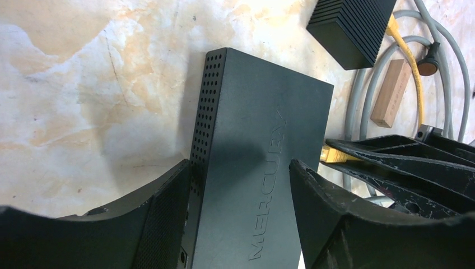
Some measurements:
Prompt: Quick one: is the wooden block near <395, 83> under 0.014 m wide? (Y/N)
Response: N.

Prompt: How far into the scene is the wooden block near <395, 83>, counting from the camera? (in m)
Response: 0.266 m.

Prompt: how long is the wooden block near <395, 83>
(in m)
Response: 0.078 m.

